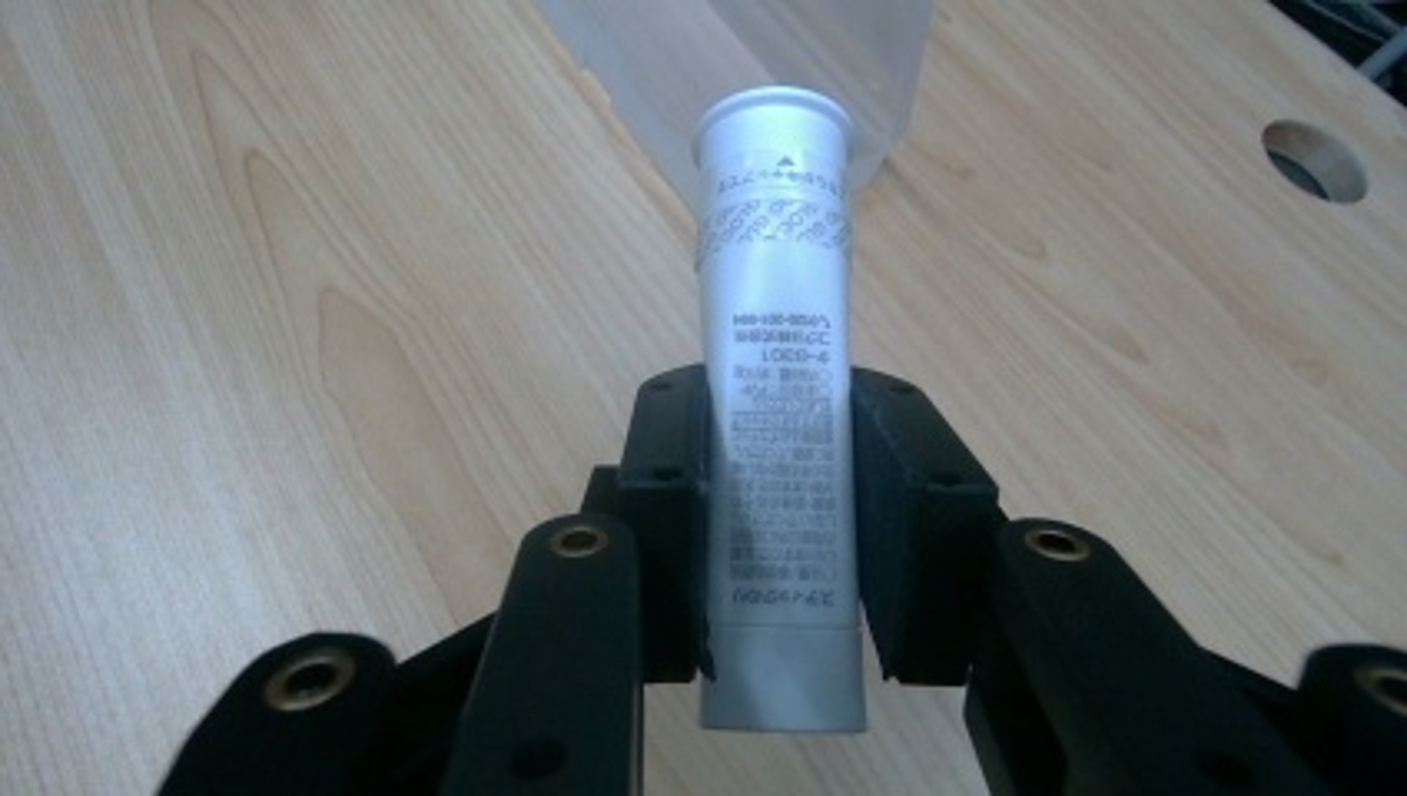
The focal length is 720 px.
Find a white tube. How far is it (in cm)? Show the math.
Pixel: (774, 412)
Edges: (778, 87), (783, 731)
Size in pixels = √((783 - 778)² + (731 - 87)²) = 644 px
Physical size ≈ 9.3 cm
Distance from the camera = focal length × physical size / size in pixels = 720 × 9.3 / 644 = 10.4 cm
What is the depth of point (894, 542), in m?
0.08
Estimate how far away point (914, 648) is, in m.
0.08
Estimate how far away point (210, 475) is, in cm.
18.1
